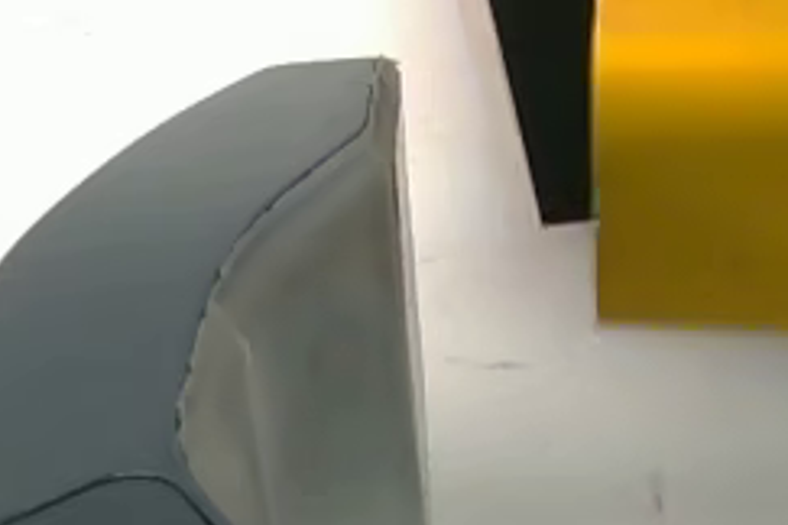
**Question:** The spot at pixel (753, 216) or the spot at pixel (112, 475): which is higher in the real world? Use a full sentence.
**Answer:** Of the spot at pixel (753, 216) and the spot at pixel (112, 475), the spot at pixel (112, 475) is higher.

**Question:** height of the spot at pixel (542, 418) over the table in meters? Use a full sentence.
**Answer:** Relative to the table, the height of the spot at pixel (542, 418) is 0.00 metres.

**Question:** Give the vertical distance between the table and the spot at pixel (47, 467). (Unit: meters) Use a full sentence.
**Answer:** Measured up from the table, the spot at pixel (47, 467) is at 0.15 metres.

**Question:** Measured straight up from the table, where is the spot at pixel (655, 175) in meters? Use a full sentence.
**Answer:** Measured up from the table, the spot at pixel (655, 175) is at 0.08 metres.

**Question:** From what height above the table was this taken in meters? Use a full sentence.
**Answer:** The camera is 0.20 metres above the table.

